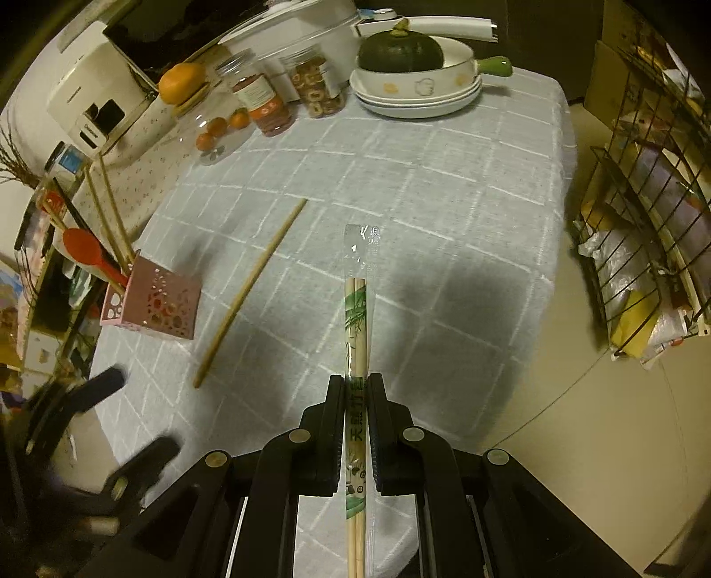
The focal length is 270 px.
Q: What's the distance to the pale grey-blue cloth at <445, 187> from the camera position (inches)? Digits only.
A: 9.2
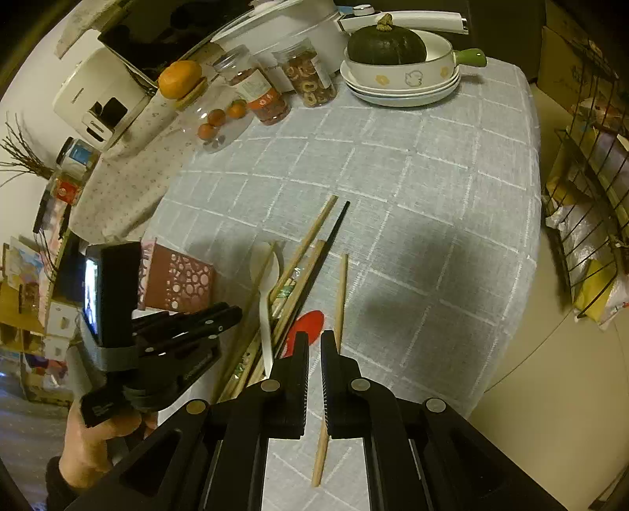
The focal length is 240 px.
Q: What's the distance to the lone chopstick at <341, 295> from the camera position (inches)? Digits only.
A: 8.8
